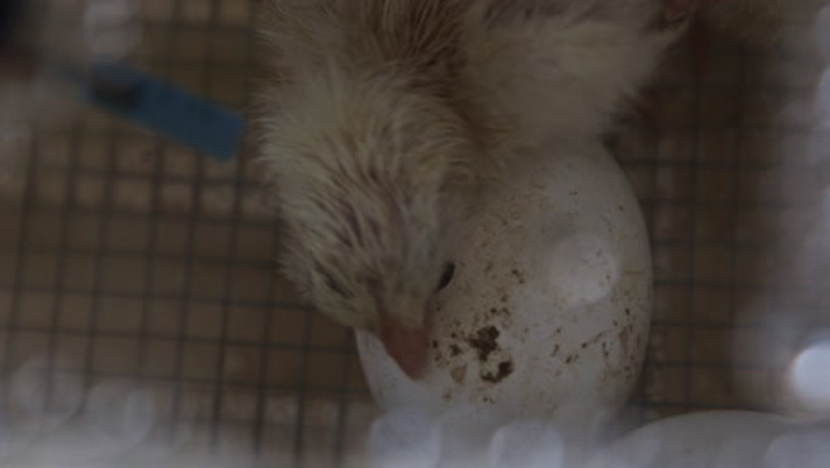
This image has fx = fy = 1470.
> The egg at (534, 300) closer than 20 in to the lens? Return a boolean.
true
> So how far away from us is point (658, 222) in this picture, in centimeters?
around 30.3 cm
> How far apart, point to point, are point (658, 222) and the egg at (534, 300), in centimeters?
around 8.1 cm
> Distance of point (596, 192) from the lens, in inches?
around 9.3 in
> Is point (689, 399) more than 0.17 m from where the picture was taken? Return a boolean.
true
